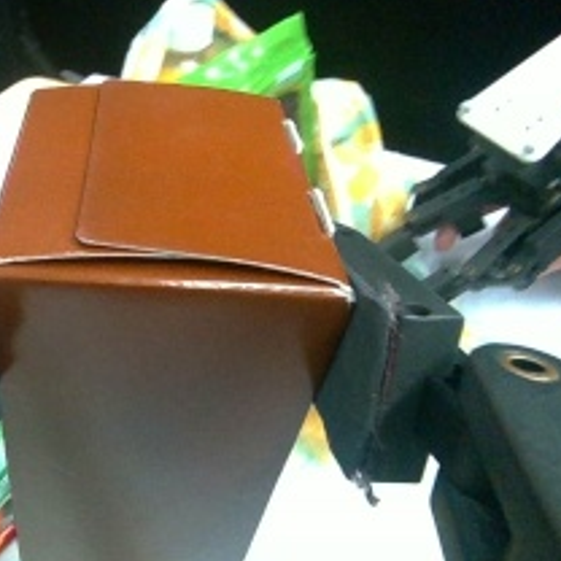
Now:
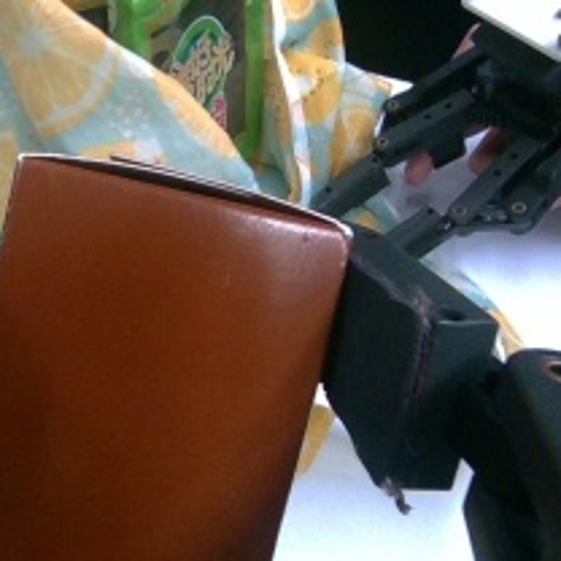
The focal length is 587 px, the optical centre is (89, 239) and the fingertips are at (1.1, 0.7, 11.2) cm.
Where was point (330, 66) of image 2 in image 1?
[369, 158]
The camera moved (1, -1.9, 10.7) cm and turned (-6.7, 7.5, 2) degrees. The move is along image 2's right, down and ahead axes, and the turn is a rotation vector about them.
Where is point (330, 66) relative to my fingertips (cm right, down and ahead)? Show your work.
In image 1: (369, 158)
Lens distortion: small
With the camera's turn undone = (369, 158) rotated by (6.7, -7.5, -2) degrees = (281, 84)
Parallax in x = 281 - 330 = -49 px
Pixels from centre = 281 - 89 = 192 px
Depth = (focal length * move right - pixels from centre * move ahead) / parallax = (587 * 1 - 192 * 10.7) / (-49) = (587 - 2054.4) / (-49) = -1467.4 / (-49) = 29.9 cm
Right of the camera ≈ 12.4 cm
Down from the camera ≈ -8.9 cm
From the fingertips = (right, down, depth) - fingertips = (12.4, -8.9, 29.9) - (1.1, 0.7, 11.2) = (11.3, -9.6, 18.7) cm
Would closing now pinch that exact spot? no
